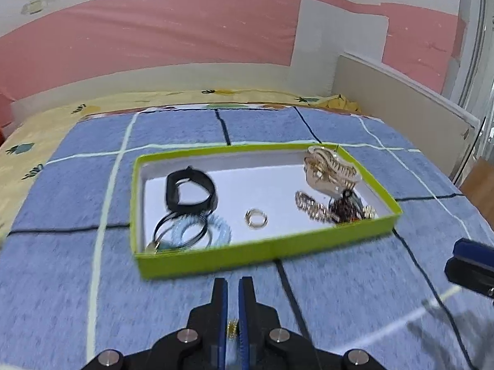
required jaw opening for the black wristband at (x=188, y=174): 0.05 m.
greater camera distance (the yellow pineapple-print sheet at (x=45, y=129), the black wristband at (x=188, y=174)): The yellow pineapple-print sheet.
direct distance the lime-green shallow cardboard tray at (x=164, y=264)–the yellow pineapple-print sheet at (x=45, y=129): 1.31 m.
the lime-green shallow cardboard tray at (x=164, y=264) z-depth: 0.19 m.
